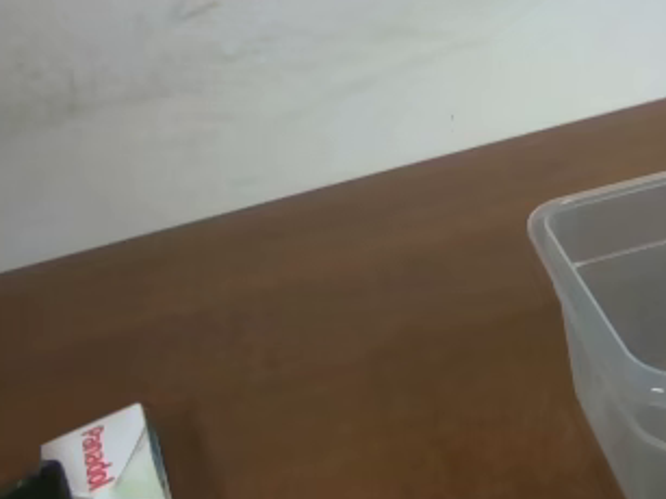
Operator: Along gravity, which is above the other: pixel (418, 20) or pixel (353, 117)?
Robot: pixel (418, 20)
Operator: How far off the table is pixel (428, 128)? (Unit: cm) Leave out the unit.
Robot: 3
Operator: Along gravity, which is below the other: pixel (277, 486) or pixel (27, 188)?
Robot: pixel (277, 486)
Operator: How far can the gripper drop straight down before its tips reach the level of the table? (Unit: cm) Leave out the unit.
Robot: 17
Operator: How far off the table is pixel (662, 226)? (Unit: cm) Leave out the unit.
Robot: 8
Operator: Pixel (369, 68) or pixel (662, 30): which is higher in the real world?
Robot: pixel (369, 68)
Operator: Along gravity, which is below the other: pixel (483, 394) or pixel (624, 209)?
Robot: pixel (483, 394)
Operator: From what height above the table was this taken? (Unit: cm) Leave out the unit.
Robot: 25
